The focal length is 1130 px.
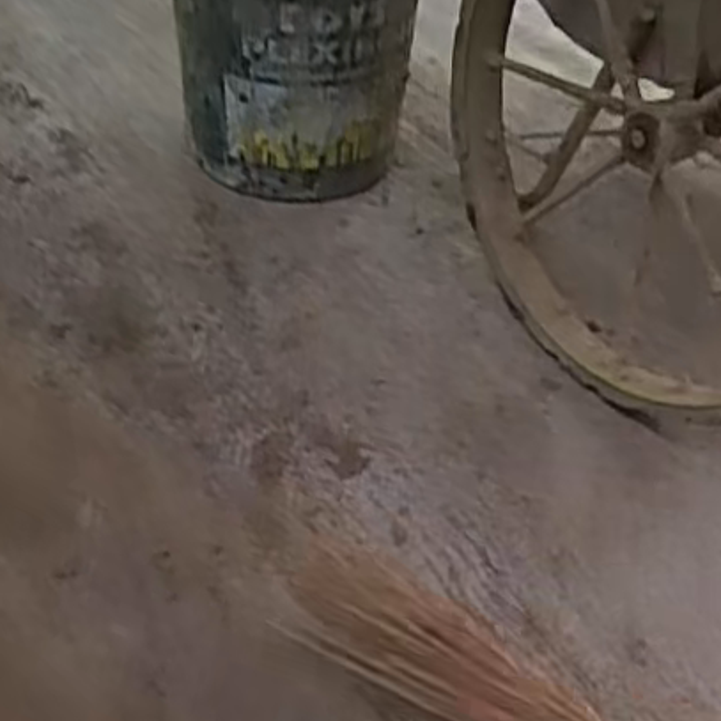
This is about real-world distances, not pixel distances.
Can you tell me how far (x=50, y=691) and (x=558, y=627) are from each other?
40.3 cm

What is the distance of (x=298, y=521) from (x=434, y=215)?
498 millimetres

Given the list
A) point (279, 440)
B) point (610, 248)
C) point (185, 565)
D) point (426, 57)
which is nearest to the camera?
point (185, 565)

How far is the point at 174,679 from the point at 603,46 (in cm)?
70.4

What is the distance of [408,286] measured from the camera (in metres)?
1.271

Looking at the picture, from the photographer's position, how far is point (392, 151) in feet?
4.588

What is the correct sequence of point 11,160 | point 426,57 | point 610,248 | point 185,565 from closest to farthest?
point 185,565 → point 610,248 → point 11,160 → point 426,57

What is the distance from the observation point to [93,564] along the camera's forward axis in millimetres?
969

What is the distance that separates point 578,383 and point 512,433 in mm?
103

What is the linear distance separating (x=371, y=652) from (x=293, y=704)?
143mm

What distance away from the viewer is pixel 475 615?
2.989 feet

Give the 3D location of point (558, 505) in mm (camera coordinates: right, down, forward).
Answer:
(181, 132, 1020)

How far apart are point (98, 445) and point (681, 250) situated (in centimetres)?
58.8

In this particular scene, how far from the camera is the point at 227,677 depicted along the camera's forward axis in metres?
0.883

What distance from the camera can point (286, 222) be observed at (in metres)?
1.318

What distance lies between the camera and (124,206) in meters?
1.324

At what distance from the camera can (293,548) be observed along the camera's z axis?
980 millimetres

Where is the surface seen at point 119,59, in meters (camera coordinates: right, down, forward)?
(-0.327, -0.409, 1.589)

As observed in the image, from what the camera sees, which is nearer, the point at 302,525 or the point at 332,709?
the point at 332,709

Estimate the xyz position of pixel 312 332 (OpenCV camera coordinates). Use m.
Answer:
(-0.049, -0.029, 1.188)

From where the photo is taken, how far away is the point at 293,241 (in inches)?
50.64

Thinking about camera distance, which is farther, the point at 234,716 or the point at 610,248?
the point at 610,248

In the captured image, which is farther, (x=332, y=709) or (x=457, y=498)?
(x=457, y=498)
